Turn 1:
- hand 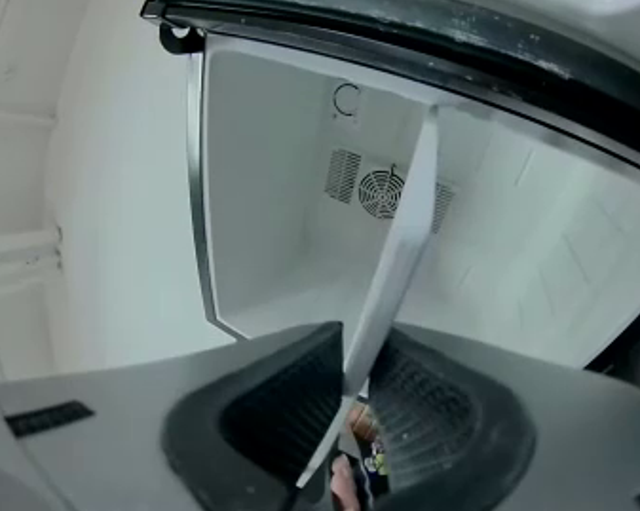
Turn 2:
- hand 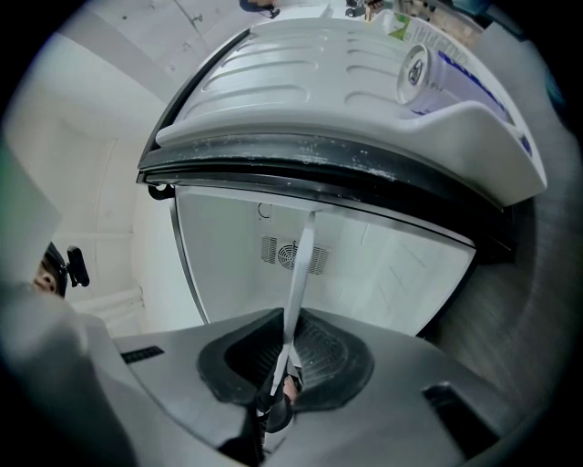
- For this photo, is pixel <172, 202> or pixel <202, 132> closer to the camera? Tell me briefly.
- Pixel <202, 132> is closer.
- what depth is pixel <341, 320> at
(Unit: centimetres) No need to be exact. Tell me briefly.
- Close to 8 cm.
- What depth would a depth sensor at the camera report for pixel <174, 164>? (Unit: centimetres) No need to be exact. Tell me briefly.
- Looks like 9 cm.
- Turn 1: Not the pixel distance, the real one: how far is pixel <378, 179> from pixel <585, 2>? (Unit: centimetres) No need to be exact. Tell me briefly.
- My estimate is 35 cm.
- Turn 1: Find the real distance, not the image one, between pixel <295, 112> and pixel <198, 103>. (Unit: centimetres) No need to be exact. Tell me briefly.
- About 14 cm.
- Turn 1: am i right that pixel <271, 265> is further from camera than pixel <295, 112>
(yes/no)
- Yes.
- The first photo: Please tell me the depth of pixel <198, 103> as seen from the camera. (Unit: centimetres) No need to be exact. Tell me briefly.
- Maybe 22 cm.
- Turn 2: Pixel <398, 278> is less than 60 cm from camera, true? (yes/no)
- Yes.
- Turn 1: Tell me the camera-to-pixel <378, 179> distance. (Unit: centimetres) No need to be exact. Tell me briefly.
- 40 cm, roughly.
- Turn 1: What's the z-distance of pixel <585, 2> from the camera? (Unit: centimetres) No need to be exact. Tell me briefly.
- 5 cm.
